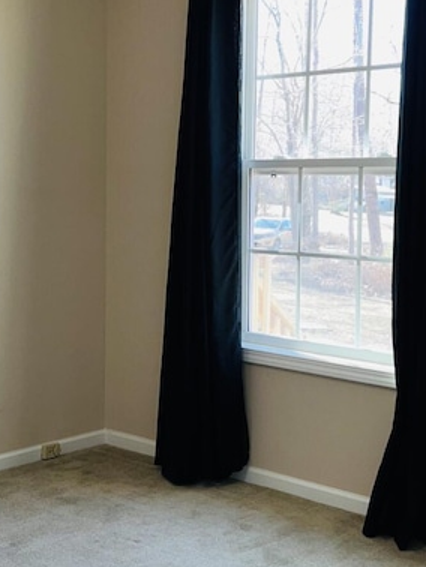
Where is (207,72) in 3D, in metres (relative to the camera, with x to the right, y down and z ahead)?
(-0.02, -0.90, 3.93)

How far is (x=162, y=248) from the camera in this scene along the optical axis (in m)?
4.38

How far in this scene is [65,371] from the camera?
4463 mm

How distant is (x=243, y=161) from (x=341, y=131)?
1.58ft

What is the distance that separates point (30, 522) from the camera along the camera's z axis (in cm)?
355

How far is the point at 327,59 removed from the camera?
3.82 metres

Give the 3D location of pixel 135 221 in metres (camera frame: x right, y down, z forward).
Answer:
(-0.38, -0.30, 4.48)

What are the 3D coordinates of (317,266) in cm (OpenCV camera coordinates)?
(43, -7, 390)

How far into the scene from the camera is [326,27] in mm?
3816

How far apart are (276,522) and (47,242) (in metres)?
1.67

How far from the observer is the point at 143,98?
14.4ft

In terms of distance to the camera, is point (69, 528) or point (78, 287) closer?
point (69, 528)

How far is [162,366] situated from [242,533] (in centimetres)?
94

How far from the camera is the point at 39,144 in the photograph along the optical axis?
14.0 ft

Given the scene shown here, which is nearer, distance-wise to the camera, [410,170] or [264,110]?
[410,170]

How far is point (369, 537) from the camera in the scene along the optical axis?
11.5 feet

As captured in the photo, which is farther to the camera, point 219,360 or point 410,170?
point 219,360

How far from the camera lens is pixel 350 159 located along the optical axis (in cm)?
375

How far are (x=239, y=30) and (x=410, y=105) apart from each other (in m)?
0.97

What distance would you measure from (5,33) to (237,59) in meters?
1.05

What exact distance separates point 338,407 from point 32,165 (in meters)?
1.76
